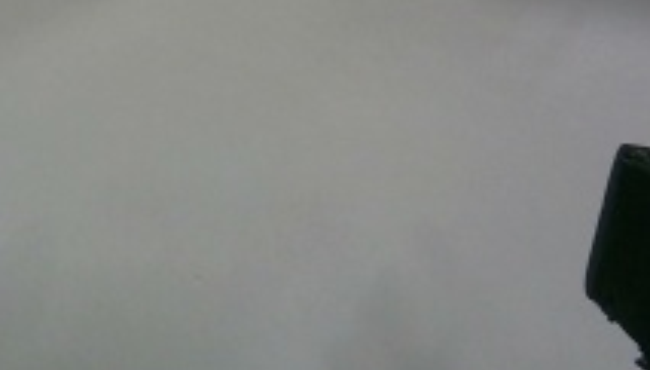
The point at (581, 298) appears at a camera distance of 185 millimeters.
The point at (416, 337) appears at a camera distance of 164 millimeters.
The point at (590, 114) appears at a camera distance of 242 millimeters.
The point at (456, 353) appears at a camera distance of 164 millimeters.
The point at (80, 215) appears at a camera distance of 164 millimeters.
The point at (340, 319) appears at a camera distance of 162 millimeters.
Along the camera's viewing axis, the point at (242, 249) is 169 millimeters out.
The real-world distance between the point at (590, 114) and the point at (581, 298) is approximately 81 millimeters.
